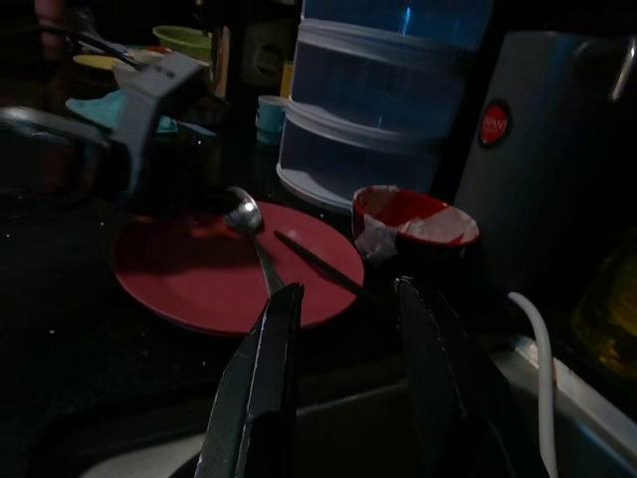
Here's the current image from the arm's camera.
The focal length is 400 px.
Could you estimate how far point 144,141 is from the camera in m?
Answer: Approx. 0.328 m
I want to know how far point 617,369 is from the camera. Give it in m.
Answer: Approx. 0.361 m
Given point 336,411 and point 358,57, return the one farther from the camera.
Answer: Point 358,57
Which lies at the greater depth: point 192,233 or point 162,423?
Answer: Point 192,233
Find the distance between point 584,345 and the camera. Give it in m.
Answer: Approx. 0.387 m
